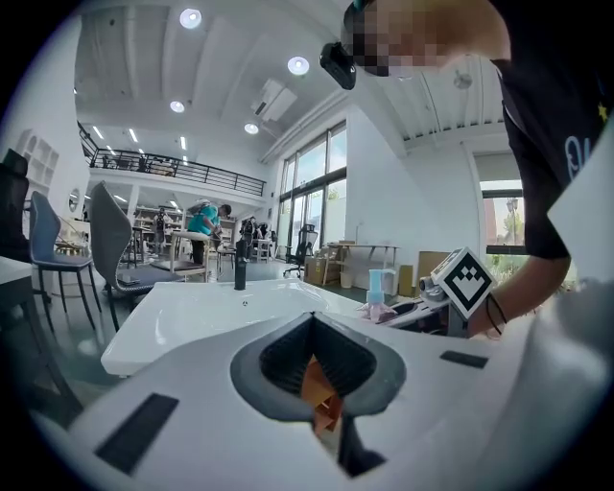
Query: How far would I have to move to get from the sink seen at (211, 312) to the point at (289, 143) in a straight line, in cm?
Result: ~604 cm
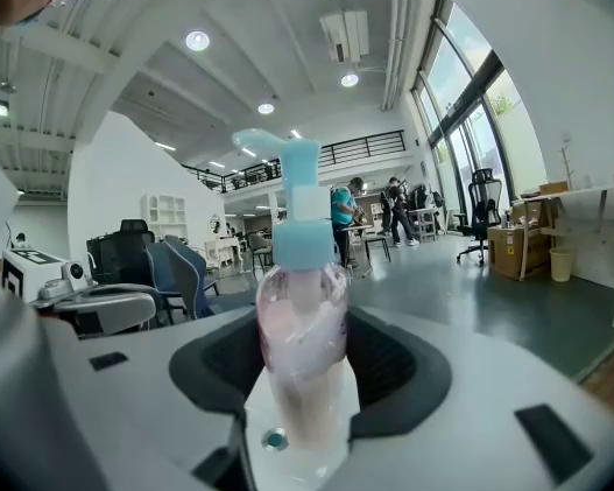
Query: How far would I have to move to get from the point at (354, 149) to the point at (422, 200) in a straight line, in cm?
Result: ~283 cm
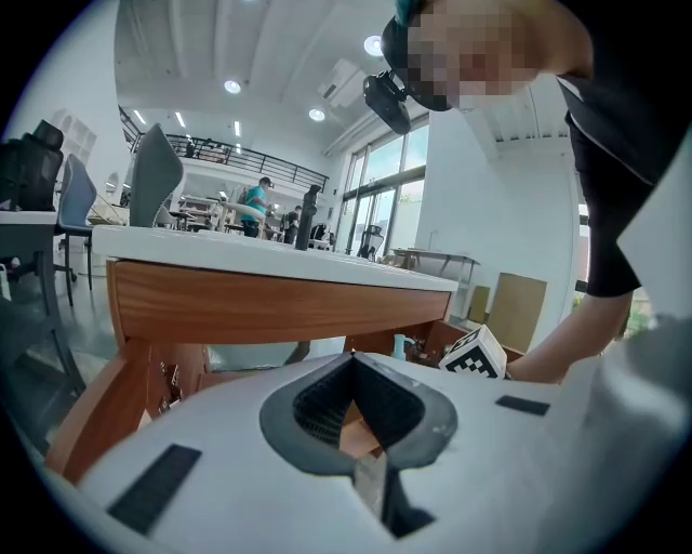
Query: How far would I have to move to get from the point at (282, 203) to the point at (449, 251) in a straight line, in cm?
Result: ~627 cm
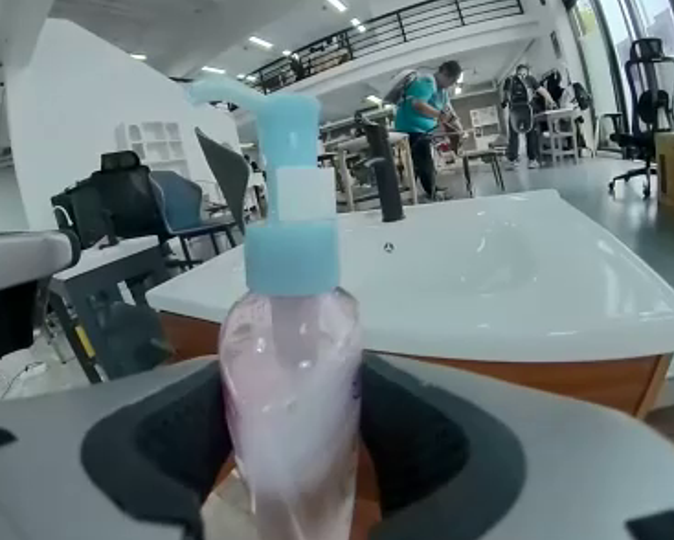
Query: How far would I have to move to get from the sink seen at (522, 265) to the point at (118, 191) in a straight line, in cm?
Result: ~248 cm
